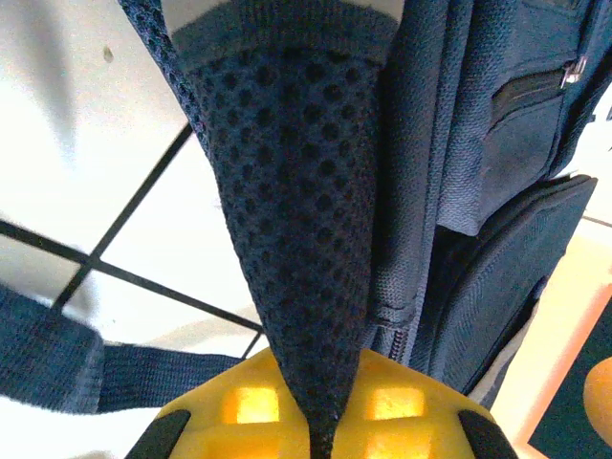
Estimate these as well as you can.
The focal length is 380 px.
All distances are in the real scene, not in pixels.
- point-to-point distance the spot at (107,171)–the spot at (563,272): 818 mm
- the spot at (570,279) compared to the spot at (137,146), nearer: the spot at (137,146)
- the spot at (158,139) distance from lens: 123 mm
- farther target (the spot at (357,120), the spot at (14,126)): the spot at (14,126)
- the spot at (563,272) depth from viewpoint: 711 mm
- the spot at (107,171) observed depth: 117 mm
